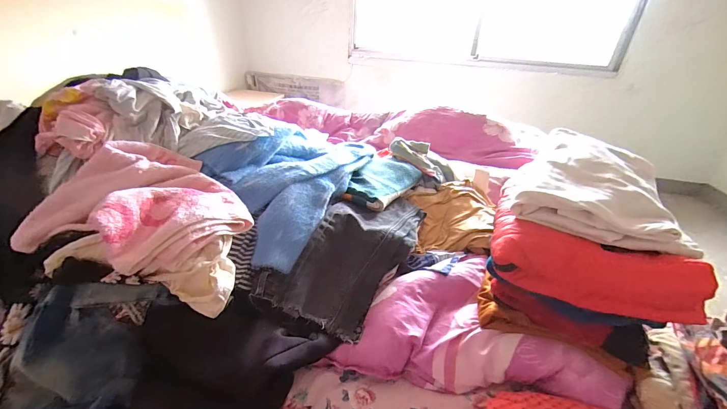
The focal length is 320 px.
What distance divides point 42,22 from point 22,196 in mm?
1291

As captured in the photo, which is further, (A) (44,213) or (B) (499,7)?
(B) (499,7)

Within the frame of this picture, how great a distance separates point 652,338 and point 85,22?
2299 millimetres

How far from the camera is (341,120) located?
1417 millimetres

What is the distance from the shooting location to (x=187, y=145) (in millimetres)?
621

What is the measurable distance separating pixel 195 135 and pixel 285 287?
1.163 ft

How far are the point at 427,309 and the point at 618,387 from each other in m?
0.281

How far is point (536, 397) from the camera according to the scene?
467 mm

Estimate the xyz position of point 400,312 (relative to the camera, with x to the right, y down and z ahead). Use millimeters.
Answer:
(63, 181, 540)

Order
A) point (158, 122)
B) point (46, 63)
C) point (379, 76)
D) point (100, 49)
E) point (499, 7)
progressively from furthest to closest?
point (379, 76)
point (499, 7)
point (100, 49)
point (46, 63)
point (158, 122)

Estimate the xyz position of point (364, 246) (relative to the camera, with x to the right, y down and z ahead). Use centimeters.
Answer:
(0.2, 8.2, 62.1)

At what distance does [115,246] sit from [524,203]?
560mm

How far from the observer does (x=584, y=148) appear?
52.1cm

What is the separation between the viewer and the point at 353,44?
2.525 meters

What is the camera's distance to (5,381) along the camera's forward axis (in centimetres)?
42.0

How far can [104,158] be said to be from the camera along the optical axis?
53.6cm

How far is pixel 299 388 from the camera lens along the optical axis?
50.1cm

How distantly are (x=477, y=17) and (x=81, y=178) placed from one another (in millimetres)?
2559

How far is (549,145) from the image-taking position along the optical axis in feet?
1.840

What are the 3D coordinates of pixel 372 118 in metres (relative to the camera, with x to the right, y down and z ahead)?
(0.041, -0.376, 1.406)

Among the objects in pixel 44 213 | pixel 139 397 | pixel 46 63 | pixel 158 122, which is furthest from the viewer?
pixel 46 63

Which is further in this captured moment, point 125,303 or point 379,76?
point 379,76
